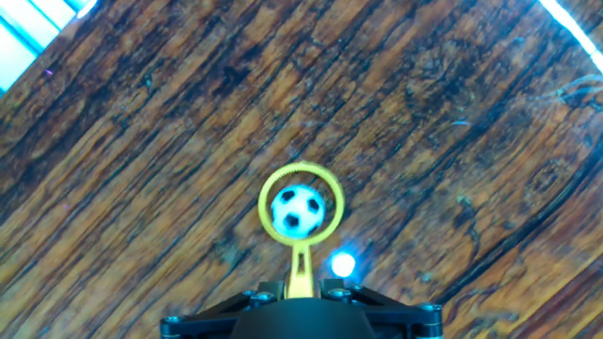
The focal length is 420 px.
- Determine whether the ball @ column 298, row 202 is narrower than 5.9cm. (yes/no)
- yes
